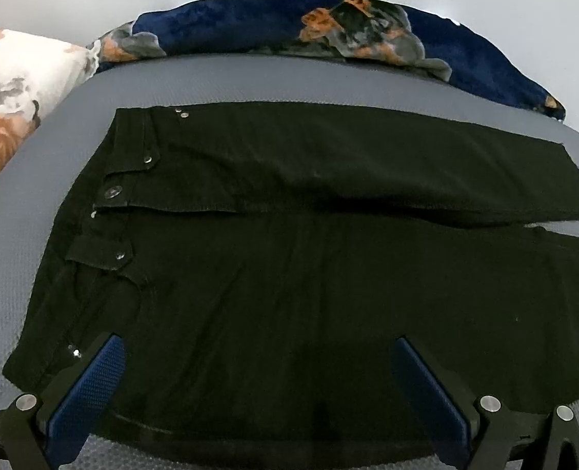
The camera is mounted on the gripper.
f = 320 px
The actual distance between the spot at pixel (370,238) and the spot at pixel (381,452) is close to 16.5 centimeters.
The spot at pixel (370,238) lies at roughly 25.7 centimeters from the camera.
As far as I can tell, the spot at pixel (416,207) is 27.1 centimeters from the camera.
Seen from the camera, the spot at pixel (380,198) lies at a depth of 26.2 centimeters.
The estimated depth of the spot at pixel (381,452) from the camera is 15.7 centimeters.
In this image, the depth of the spot at pixel (251,131) is roughly 33.7 centimeters.
The spot at pixel (451,176) is at a depth of 31.7 centimeters.
Along the camera's viewing axis, the spot at pixel (465,234) is 27.1 centimeters out.
